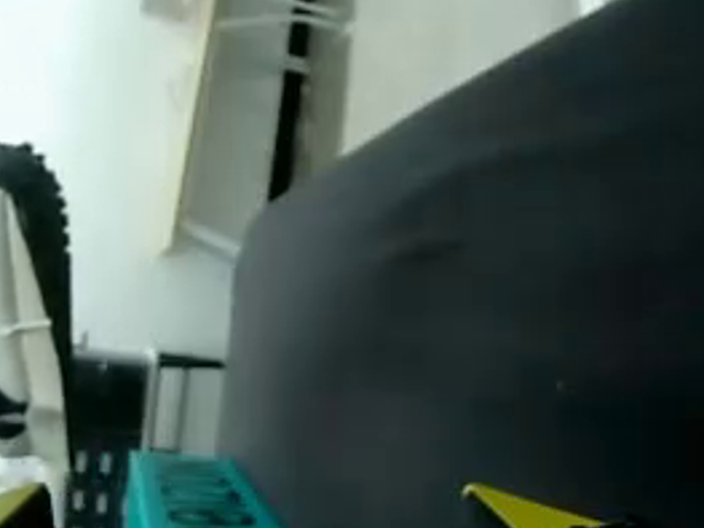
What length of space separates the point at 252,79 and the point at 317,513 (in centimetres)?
322.8

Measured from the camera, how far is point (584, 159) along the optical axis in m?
0.283

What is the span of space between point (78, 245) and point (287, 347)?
2.636 meters

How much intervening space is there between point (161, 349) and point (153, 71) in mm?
1676

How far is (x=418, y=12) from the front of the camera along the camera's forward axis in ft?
7.168

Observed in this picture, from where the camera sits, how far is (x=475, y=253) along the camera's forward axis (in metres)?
0.367

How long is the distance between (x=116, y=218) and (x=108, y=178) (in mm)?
242

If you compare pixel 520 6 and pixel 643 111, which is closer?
pixel 643 111

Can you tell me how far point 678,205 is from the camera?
22.3 cm

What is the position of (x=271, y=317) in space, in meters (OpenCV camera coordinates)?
(-0.109, 0.074, 0.768)

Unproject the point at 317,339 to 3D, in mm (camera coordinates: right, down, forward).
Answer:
(-36, 80, 600)

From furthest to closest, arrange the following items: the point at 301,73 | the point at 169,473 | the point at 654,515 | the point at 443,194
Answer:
the point at 301,73 → the point at 169,473 → the point at 443,194 → the point at 654,515

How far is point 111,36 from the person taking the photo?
304.7 centimetres

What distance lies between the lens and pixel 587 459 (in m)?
0.246

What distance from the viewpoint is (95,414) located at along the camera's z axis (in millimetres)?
2537

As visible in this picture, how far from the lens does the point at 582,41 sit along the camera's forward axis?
0.947 feet

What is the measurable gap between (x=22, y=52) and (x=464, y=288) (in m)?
3.432

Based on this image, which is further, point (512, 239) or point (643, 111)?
point (512, 239)

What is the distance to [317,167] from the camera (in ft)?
10.063

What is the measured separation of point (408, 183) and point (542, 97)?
16.5cm

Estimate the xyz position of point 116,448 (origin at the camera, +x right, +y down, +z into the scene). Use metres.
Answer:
(-1.168, 0.940, 2.568)

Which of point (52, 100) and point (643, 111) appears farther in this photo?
point (52, 100)

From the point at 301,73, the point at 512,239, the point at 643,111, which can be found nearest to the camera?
the point at 643,111
